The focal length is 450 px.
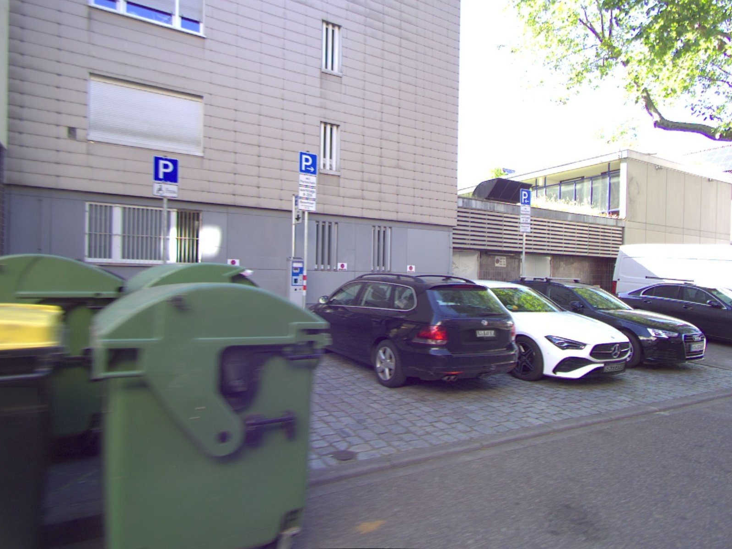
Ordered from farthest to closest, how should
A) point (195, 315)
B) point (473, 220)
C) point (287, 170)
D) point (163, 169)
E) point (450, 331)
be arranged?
point (473, 220), point (287, 170), point (163, 169), point (450, 331), point (195, 315)

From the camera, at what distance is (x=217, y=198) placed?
11.4 m

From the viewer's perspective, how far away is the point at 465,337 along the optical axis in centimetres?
567

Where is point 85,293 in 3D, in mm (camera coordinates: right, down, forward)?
(-1967, 126, 3182)

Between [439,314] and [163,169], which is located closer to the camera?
[439,314]

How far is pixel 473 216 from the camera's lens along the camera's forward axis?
52.6 feet

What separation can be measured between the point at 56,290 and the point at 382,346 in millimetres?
3989

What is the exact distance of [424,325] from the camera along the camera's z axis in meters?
5.54

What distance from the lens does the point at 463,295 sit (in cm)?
690

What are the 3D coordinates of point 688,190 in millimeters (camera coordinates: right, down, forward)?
(16614, -4167, 23099)

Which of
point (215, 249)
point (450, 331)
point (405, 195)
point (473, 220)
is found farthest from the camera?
point (473, 220)

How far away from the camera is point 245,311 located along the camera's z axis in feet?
6.82

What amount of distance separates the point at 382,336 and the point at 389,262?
7841 mm

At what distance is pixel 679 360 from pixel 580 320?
3286 millimetres

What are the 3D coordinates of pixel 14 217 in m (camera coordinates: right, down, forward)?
(-7.36, -1.15, 9.50)

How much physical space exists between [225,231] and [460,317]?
780cm

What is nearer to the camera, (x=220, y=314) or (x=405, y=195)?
(x=220, y=314)

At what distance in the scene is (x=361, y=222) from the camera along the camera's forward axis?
13588 millimetres

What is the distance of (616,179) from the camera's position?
22.2m

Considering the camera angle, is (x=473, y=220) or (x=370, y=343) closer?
(x=370, y=343)

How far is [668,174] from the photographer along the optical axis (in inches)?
875

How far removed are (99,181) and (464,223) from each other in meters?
11.0

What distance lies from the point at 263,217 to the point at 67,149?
450 centimetres
